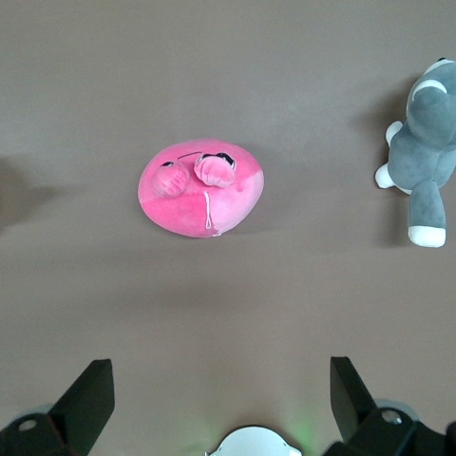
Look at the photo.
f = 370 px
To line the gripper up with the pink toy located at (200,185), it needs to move 4.6cm left.
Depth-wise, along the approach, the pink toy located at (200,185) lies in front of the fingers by 33.2cm.
